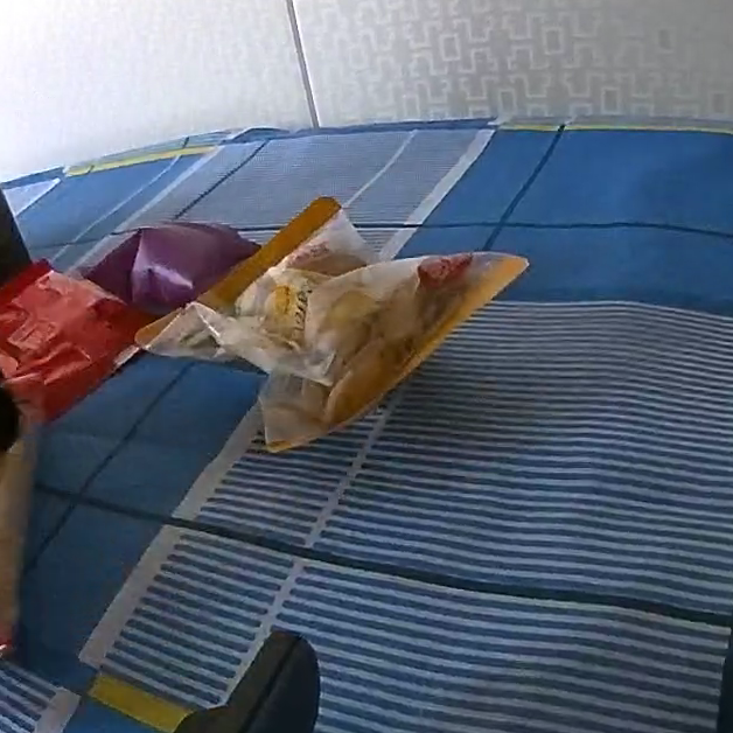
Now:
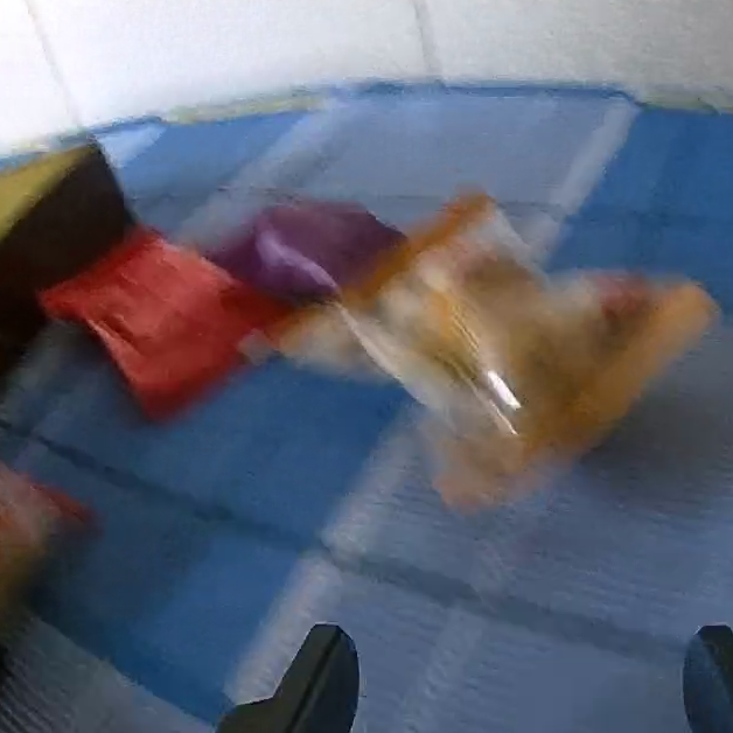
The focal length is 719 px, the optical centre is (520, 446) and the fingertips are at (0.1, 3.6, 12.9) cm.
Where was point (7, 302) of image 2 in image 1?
out of view
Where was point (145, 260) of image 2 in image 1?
[33, 288]
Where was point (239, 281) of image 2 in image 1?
[116, 298]
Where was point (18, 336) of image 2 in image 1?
out of view
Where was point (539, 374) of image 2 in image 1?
[365, 340]
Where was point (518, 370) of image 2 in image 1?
[344, 337]
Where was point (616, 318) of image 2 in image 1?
[433, 280]
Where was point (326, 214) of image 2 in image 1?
[193, 229]
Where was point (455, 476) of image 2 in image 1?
[284, 436]
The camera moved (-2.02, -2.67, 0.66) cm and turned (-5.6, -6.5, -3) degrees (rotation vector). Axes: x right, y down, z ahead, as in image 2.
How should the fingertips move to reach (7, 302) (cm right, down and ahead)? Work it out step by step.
Match in image 1: out of view, so can't triangulate
Estimated depth: about 24.6 cm
Right of the camera: about -21.9 cm
Down from the camera: about -6.2 cm
Offset = (right, down, depth) - fingertips = (-21.9, -6.2, 24.6) - (0.1, 3.6, 12.9) = (-22.0, -9.8, 11.7) cm
Would closing now pinch that exact spot? no
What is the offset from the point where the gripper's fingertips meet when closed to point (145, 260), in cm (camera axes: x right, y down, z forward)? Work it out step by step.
Match in image 1: (33, 288)
Lens distortion: too large to triangulate
Estimated depth: about 25.9 cm
Right of the camera: about -15.4 cm
Down from the camera: about -7.6 cm
Offset = (right, down, depth) - fingertips = (-15.4, -7.6, 25.9) - (0.1, 3.6, 12.9) = (-15.5, -11.2, 13.0) cm
Would closing now pinch that exact spot? no
